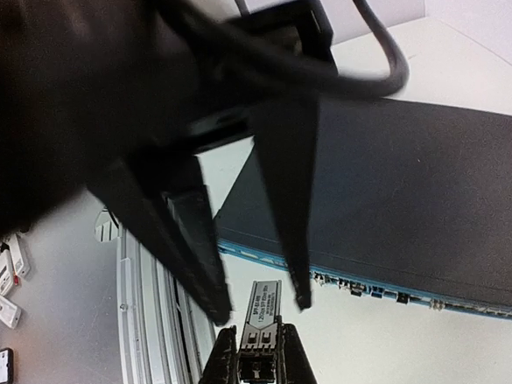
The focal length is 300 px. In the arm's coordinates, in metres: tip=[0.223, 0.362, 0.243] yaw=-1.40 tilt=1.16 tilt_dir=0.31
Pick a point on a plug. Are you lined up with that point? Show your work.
Plug: at (262, 313)
Where the gripper would land if it went straight down: (257, 342)
Error right in the picture ≈ -0.002 m
Error up in the picture ≈ 0.013 m
Picture right, in the arm's axes = (cos(yaw), sin(yaw)) = (cos(-1.40), sin(-1.40)) = (0.170, -0.985)
Picture up, in the arm's axes = (-sin(yaw), cos(yaw)) = (0.985, 0.170)
Move = error right · picture right + error up · picture up = -0.002 · (0.170, -0.985) + 0.013 · (0.985, 0.170) = (0.012, 0.004) m
New position = tip + move = (0.223, 0.362) + (0.012, 0.004) = (0.235, 0.366) m
Length of the move = √(0.012² + 0.004²) = 0.013 m
Lined up (within 0.02 m)? 0.013 < 0.02, so yes
